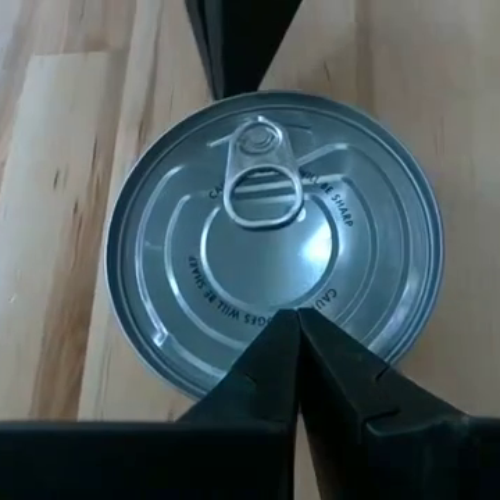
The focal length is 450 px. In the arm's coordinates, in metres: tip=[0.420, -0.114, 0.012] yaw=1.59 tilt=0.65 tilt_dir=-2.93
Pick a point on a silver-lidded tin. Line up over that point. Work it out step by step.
Silver-lidded tin: at (277, 213)
Going straight down, the gripper lands at: (305, 340)
Gap right in the image ≈ -0.004 m
Gap up in the image ≈ 0.030 m
Image right, in the arm's axes = (cos(yaw), sin(yaw)) = (cos(1.59), sin(1.59)) = (-0.019, 1.000)
Image up, in the arm's axes = (-sin(yaw), cos(yaw)) = (-1.000, -0.019)
Move = gap right * image right + gap up * image up = -0.004 * (-0.019, 1.000) + 0.030 * (-1.000, -0.019) = (-0.030, -0.005) m
Goal = tip + move = (0.420, -0.114) + (-0.030, -0.005) = (0.390, -0.119) m
Length of the move = sqrt((-0.030)^2 + (-0.005)^2) = 0.030 m
Lined up already (within 0.02 m)? 0.030 >= 0.02, so no
